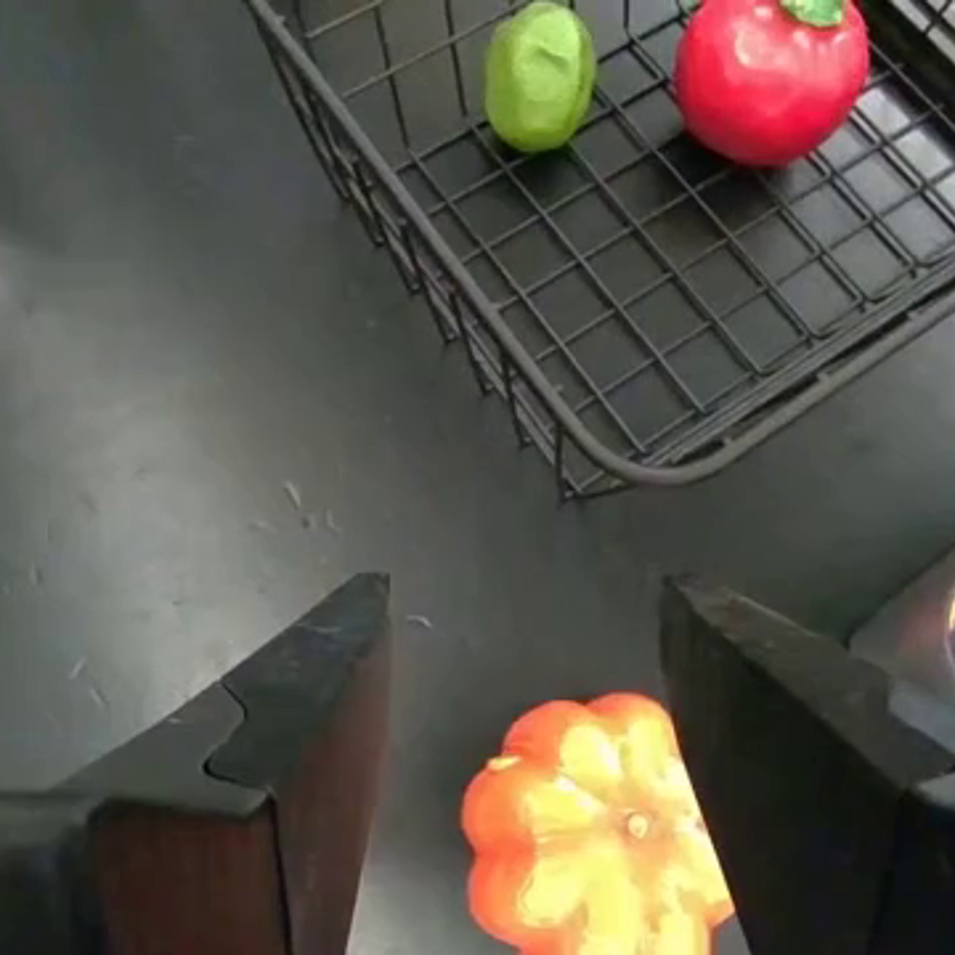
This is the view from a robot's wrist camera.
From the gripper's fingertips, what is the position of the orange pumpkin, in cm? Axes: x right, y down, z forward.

(2.3, 8.4, 11.2)

